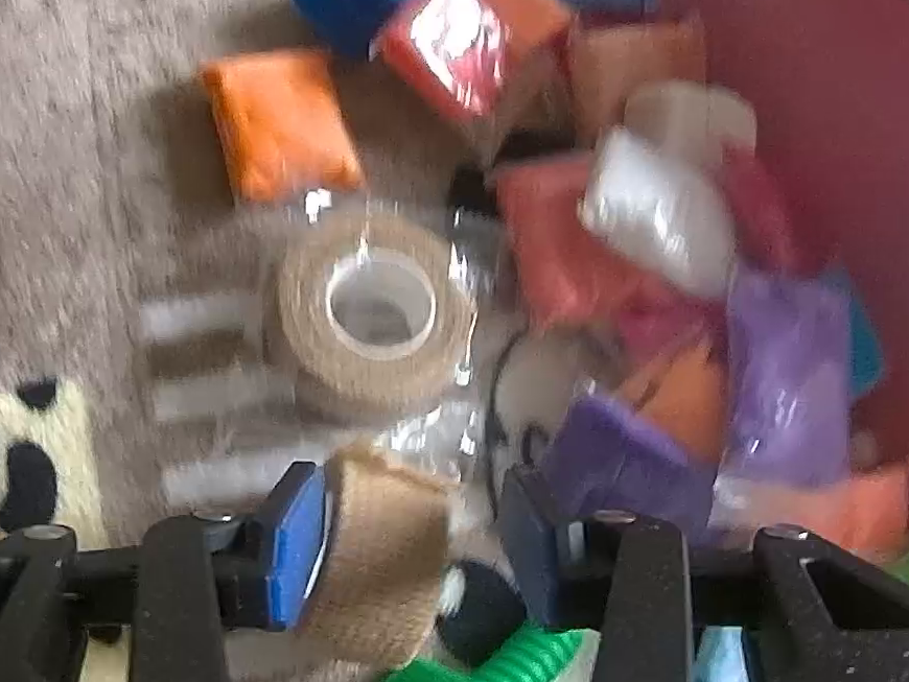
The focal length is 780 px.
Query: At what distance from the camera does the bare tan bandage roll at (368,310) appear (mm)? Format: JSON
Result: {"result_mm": 197}
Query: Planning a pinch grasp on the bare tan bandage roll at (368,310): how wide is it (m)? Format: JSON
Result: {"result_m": 0.052}
